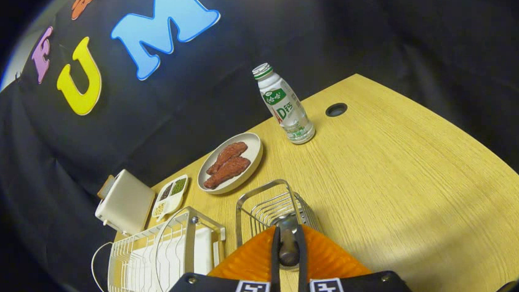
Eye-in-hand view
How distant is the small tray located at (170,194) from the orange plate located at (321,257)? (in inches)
roughly 22.3 in
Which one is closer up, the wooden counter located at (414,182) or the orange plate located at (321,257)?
the orange plate
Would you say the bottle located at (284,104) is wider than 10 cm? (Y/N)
N
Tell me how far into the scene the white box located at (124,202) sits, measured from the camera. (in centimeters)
roughly 43.4 cm
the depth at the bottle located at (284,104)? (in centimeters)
roughly 35.6 cm
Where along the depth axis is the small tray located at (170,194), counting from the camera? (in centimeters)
roughly 51.1 cm
